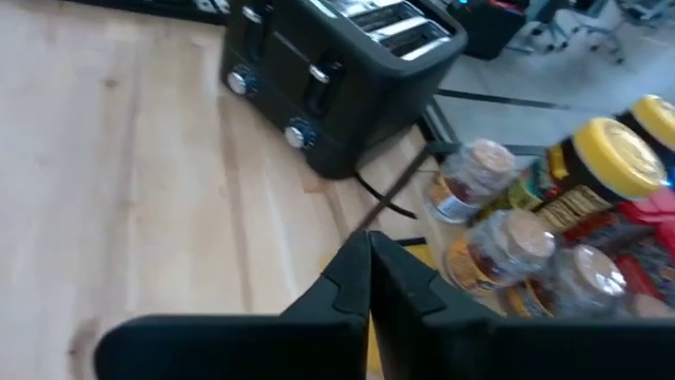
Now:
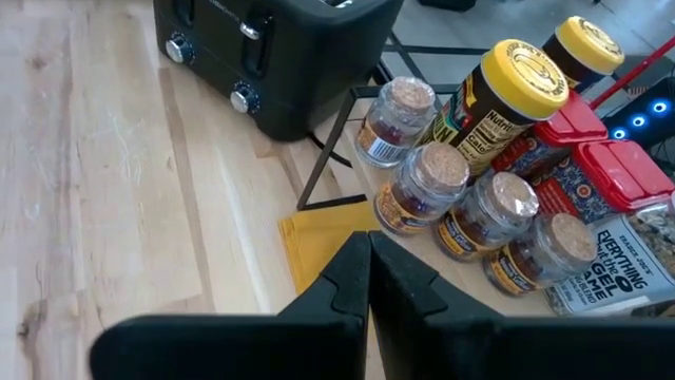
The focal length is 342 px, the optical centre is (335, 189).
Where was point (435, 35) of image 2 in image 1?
[460, 80]
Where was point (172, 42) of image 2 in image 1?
[235, 74]
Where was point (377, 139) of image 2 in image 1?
[451, 197]
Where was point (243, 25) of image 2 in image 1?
[312, 67]
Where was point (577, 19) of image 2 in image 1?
[654, 98]
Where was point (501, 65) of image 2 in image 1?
[600, 145]
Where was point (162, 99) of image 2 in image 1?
[220, 127]
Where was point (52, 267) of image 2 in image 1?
[105, 285]
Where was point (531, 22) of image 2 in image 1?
[556, 79]
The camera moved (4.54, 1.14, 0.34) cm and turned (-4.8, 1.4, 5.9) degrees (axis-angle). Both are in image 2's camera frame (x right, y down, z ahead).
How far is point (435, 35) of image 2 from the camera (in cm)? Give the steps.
Match in image 1: (460, 80)
Lens distortion: small
With the camera's turn undone = (460, 80) rotated by (4.8, -1.4, -5.9) degrees = (441, 36)
Parallax in x = 441 − 435 = 6 px, too small to triangulate
Estimated depth ≈ 225.2 cm
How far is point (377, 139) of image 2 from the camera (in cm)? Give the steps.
Match in image 1: (451, 197)
Lens distortion: small
With the camera's turn undone = (451, 197) rotated by (4.8, -1.4, -5.9) degrees = (441, 157)
Parallax in x = 441 − 377 = 64 px
Pixels from centre = 441 − 335 = 106 px
Depth = (focal length × move right − pixels from centre × move ahead) / parallax = (342 × 4.54 − 106 × 0.34) / 64 = (1552.68 − 36.04) / 64 = 1516.64 / 64 = 23.7 cm
